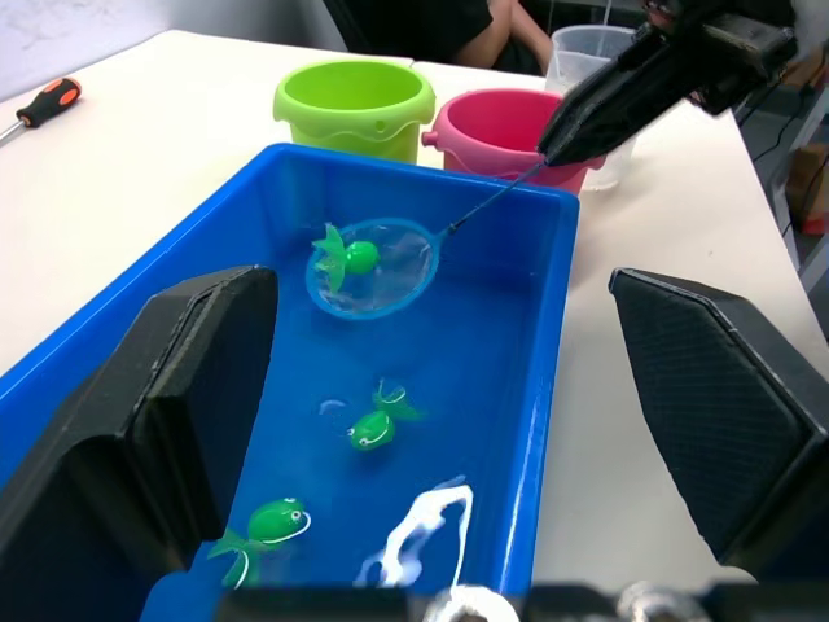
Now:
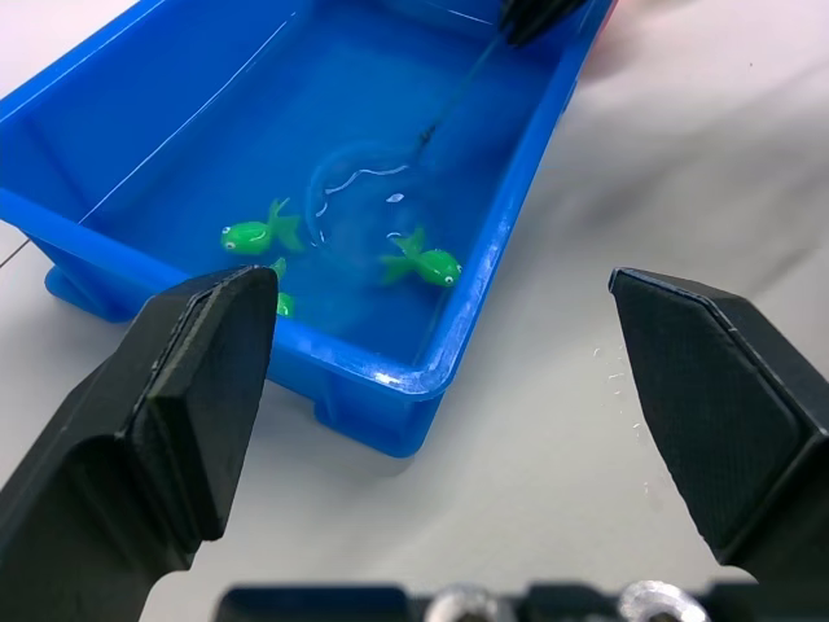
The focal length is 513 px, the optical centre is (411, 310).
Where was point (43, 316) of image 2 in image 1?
out of view
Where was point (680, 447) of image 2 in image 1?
on the gripper
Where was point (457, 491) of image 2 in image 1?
out of view
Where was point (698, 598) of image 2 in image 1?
on the gripper
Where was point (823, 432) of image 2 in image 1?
on the gripper
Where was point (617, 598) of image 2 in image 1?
on the gripper
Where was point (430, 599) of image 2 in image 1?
on the gripper
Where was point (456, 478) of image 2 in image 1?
out of view
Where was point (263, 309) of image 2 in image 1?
on the gripper
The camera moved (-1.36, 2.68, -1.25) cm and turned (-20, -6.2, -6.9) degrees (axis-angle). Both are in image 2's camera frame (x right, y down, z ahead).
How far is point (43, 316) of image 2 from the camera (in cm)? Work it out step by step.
Match in image 1: out of view, so can't triangulate
Depth: about 22.6 cm
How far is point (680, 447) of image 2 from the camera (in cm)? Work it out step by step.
Match in image 1: it moves with the camera, so can't triangulate
Depth: about 7.7 cm
